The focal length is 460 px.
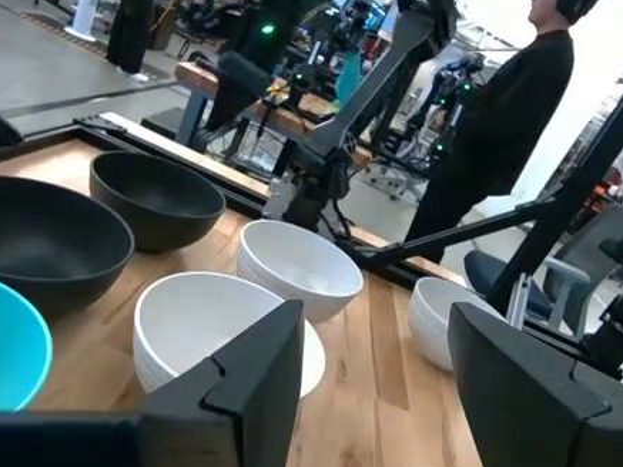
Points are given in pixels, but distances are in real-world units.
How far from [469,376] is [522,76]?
1663mm

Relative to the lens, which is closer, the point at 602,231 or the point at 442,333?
the point at 442,333

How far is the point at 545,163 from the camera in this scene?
160.20 inches

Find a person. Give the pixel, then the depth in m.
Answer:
(496, 120), 1.544 m

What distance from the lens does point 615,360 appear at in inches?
31.57

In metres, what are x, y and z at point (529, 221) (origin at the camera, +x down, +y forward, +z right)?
(-0.020, 0.717, 0.350)

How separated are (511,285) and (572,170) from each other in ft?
0.686

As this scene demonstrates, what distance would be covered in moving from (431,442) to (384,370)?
0.330 ft

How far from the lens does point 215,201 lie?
0.588m

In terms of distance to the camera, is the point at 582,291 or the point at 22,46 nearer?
the point at 582,291

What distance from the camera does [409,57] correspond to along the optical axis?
24.51 inches

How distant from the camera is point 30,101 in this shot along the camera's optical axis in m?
3.104

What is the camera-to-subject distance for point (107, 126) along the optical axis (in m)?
0.785

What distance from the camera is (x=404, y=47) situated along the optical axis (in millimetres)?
610

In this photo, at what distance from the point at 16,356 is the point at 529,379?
31.4cm

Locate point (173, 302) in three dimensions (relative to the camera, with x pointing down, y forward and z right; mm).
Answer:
(59, 397, -116)

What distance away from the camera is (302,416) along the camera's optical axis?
0.418 metres

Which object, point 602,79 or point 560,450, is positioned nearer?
point 560,450
